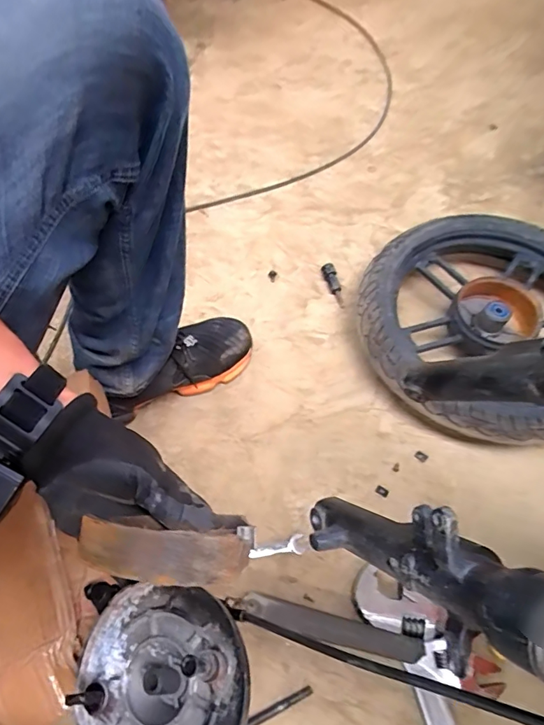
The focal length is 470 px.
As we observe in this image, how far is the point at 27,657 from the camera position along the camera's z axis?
1.019ft

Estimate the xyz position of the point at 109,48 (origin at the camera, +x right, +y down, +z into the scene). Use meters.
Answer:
(-0.094, -0.175, 0.285)

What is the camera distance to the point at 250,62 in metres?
1.162

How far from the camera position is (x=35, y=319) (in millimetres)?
351

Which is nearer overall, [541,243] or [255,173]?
[541,243]

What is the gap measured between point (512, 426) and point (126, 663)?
1.792 ft

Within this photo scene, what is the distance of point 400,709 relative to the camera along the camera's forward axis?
0.490m

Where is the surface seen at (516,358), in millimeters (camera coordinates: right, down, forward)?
(156, 1, 324)

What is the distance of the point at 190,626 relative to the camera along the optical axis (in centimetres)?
28.1

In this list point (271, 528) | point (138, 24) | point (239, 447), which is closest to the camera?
point (138, 24)

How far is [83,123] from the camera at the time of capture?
299 mm

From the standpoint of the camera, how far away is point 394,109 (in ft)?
3.482

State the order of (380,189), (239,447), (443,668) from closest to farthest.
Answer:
(443,668) < (239,447) < (380,189)

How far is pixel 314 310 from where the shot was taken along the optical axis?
79.3 cm

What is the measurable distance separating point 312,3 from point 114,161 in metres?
1.268

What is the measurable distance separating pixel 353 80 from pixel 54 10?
3.319 ft

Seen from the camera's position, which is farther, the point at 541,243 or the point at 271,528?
the point at 541,243

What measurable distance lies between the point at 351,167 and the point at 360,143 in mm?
72

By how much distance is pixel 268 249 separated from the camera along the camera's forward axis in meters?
0.856

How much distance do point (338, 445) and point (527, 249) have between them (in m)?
0.444

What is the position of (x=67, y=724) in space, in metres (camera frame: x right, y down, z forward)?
(-0.228, 0.407, 0.450)

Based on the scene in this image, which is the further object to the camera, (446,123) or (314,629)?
(446,123)

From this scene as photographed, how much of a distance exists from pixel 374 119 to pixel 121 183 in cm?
86.7
